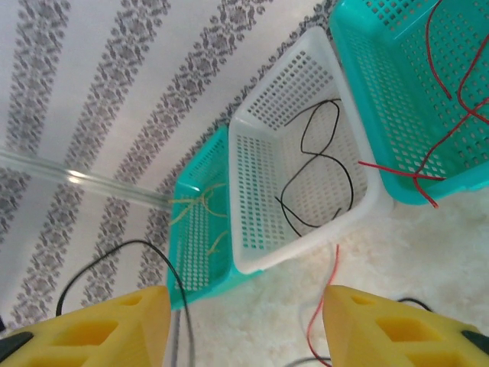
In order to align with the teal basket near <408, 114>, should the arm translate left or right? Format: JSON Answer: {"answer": "right"}
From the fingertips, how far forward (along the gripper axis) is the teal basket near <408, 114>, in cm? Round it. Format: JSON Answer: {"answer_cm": 30}
